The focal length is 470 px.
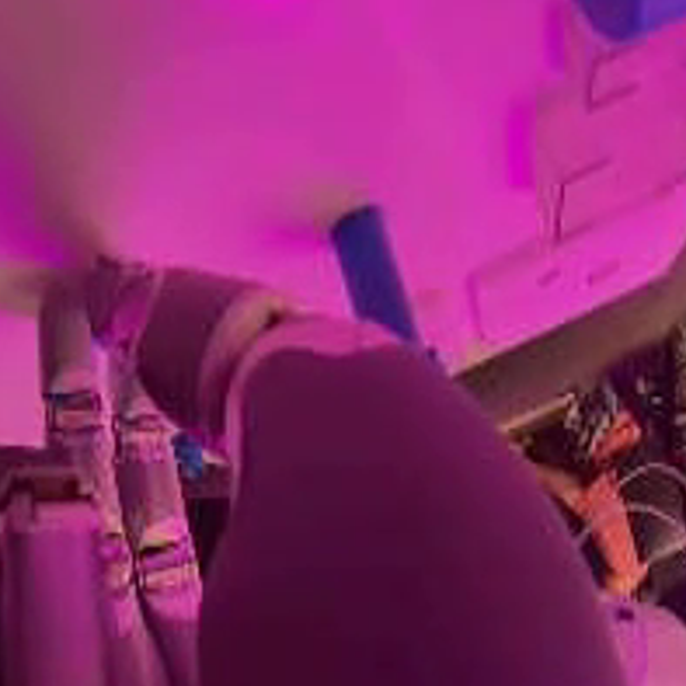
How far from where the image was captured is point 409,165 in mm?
146

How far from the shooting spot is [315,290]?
18.7 centimetres

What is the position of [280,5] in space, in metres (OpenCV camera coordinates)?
(-0.010, -0.055, 0.087)

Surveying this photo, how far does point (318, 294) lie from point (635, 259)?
0.740 feet

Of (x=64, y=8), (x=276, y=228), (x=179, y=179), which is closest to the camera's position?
(x=64, y=8)

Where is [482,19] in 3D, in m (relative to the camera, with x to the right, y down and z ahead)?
(0.036, -0.065, 0.109)

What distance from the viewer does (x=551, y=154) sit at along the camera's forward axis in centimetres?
15.2

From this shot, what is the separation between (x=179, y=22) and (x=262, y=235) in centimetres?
7.0

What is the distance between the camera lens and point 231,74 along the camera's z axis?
0.313 ft

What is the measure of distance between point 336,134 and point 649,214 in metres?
0.197

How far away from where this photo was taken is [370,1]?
0.312 feet

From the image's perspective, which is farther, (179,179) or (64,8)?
(179,179)

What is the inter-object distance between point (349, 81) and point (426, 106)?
2.7 cm

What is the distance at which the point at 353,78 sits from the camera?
0.364 ft

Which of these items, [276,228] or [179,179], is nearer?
[179,179]

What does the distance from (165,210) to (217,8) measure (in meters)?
0.050

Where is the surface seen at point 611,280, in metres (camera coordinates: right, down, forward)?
(0.181, -0.039, 0.298)

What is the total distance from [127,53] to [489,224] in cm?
15.4

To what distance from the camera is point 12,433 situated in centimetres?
18.2

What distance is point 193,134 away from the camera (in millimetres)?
104

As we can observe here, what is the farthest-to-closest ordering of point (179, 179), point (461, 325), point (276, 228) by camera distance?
point (461, 325)
point (276, 228)
point (179, 179)

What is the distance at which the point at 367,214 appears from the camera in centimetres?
14.3
